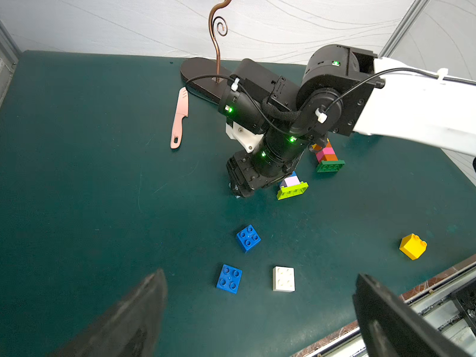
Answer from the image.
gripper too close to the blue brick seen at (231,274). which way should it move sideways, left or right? right
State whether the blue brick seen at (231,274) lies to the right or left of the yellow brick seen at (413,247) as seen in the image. left
